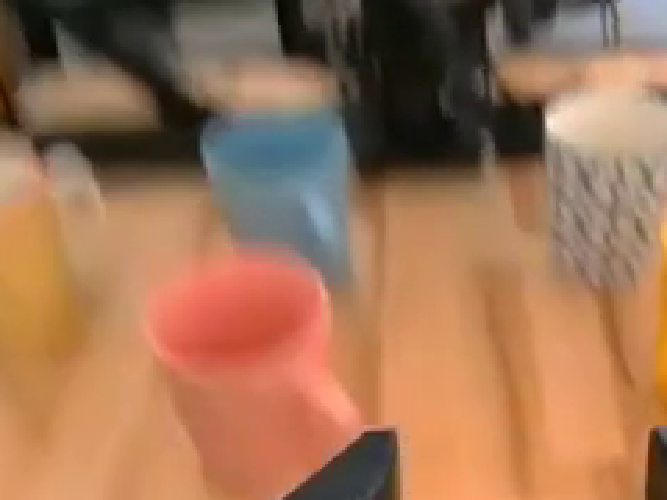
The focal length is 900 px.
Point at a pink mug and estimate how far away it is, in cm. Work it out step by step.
Location: (243, 315)
Opposite edges: (177, 405), (329, 345)
Size in pixels = √((329 − 177)² + (405 − 345)²) = 163 px
Actual size ≈ 7.7 cm
Depth = focal length × actual size ÷ size in pixels = 900 × 7.7 ÷ 163 = 42.5 cm
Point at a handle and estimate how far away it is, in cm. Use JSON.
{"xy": [95, 259], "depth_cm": 63.4}
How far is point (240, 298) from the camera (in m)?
0.46
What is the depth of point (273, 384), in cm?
41.0
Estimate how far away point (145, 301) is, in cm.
59.5
